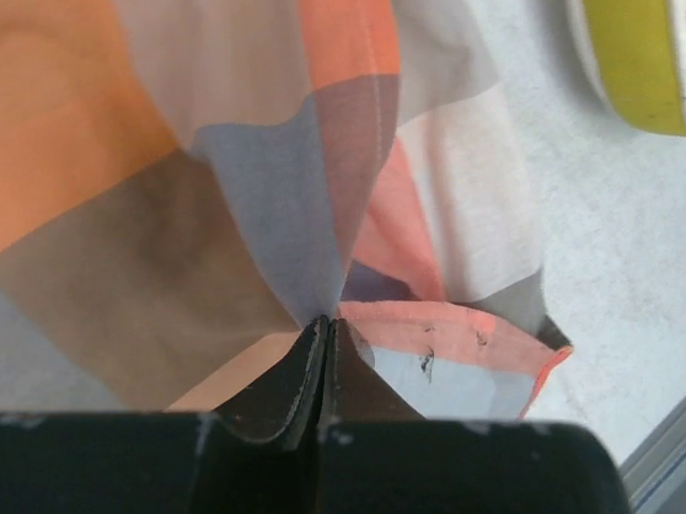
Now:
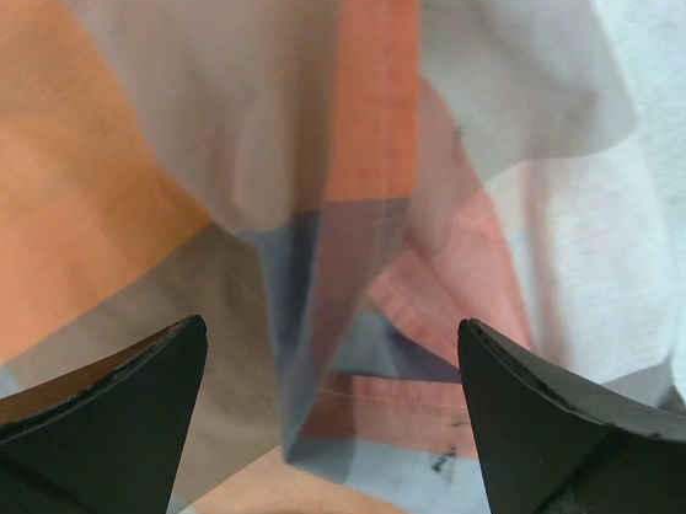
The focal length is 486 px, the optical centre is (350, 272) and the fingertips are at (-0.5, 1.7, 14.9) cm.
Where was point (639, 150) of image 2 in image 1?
[501, 97]
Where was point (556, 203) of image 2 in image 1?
[448, 139]
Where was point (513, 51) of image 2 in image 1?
[412, 20]
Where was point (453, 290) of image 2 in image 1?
[376, 212]
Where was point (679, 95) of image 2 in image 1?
[525, 78]
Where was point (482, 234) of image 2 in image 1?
[396, 171]
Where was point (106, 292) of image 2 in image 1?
[90, 192]
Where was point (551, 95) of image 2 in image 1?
[440, 56]
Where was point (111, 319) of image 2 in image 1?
[94, 216]
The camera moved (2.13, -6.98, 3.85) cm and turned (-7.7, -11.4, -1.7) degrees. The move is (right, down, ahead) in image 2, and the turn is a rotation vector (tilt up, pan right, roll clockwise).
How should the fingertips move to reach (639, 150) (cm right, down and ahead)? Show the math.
In image 1: (501, 97)
Lens distortion: small
Corrected for the turn = (501, 97) rotated by (7.7, 11.4, 1.7) degrees = (637, 5)
Shift in y = 5 - 150 = -145 px
Pixels from centre = 5 - 272 = -267 px
Depth = (focal length × move down - pixels from centre × move ahead) / shift = (486 × (-6.98) - (-267) × 3.85) / (-145) = (-3392.28 - (-1027.95)) / (-145) = -2364.33 / (-145) = 16.3 cm
Right of the camera ≈ 9.9 cm
Down from the camera ≈ -4.1 cm
From the fingertips = (right, down, depth) - fingertips = (9.9, -4.1, 16.3) - (-0.5, 1.7, 14.9) = (10.4, -5.8, 1.4) cm
Between the fingers? no
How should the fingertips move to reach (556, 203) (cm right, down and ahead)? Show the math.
In image 1: (448, 139)
Lens distortion: small
Corrected for the turn = (448, 139) rotated by (7.7, 11.4, 1.7) degrees = (568, 59)
Shift in y = 59 - 203 = -144 px
Pixels from centre = 59 - 272 = -213 px
Depth = (focal length × move down - pixels from centre × move ahead) / shift = (486 × (-6.98) - (-213) × 3.85) / (-144) = (-3392.28 - (-820.05)) / (-144) = -2572.23 / (-144) = 17.9 cm
Right of the camera = (x - centre x) × depth / focal length = (556 - 350) × 17.9 / 486 = 7.6 cm
Down from the camera = (y - centre y) × depth / focal length = (203 - 272) × 17.9 / 486 = -2.5 cm
From the fingertips = (right, down, depth) - fingertips = (7.6, -2.5, 17.9) - (-0.5, 1.7, 14.9) = (8.1, -4.2, 3.0) cm
Between the fingers? no
